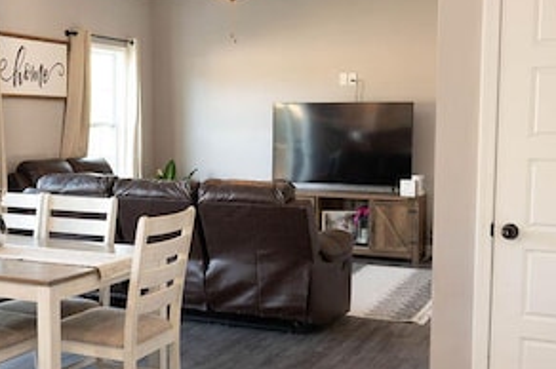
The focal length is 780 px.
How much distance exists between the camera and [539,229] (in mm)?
3205

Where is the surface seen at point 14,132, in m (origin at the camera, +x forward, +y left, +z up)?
(6.72, 2.33, 0.46)

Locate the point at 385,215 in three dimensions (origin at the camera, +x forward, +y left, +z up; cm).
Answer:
(769, -103, -31)

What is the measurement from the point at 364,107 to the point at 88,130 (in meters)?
2.77

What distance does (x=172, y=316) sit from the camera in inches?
140

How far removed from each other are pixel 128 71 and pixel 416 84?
303cm

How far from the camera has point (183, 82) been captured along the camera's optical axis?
8.92m

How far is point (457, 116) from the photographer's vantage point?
10.8 feet

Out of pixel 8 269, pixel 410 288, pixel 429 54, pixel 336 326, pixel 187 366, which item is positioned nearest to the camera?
pixel 8 269

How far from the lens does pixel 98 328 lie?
3335 mm

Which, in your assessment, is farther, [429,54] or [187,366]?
[429,54]

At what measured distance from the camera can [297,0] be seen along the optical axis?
8.42 m

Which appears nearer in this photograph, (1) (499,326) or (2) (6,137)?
(1) (499,326)

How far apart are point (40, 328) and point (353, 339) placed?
8.10ft

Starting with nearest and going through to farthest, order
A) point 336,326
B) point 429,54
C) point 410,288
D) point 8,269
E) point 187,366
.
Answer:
point 8,269 → point 187,366 → point 336,326 → point 410,288 → point 429,54

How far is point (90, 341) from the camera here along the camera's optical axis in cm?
325

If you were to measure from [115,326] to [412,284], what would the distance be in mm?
3799

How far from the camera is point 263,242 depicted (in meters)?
4.83

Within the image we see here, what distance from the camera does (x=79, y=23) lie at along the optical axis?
24.7 ft

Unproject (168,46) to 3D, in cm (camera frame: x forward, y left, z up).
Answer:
(892, 126, 158)

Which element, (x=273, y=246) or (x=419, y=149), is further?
(x=419, y=149)

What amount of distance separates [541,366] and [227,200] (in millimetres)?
2125

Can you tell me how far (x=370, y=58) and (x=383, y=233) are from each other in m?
1.84
